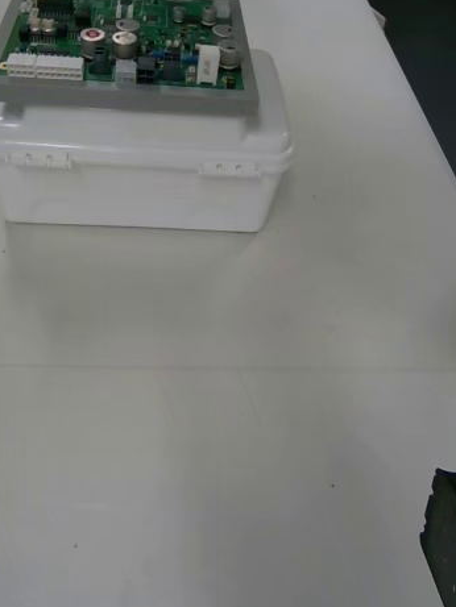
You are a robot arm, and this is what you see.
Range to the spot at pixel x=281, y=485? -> 35.6 centimetres
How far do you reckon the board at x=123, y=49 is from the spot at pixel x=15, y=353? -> 23.3 centimetres
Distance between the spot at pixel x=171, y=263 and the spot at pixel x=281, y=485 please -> 19.7 centimetres
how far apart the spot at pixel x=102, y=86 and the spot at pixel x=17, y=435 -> 24.2 centimetres
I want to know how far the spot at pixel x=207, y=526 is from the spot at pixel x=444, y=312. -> 27.1 centimetres
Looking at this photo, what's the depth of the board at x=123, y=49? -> 34.6 centimetres
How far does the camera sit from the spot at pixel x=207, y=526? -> 33.5 centimetres
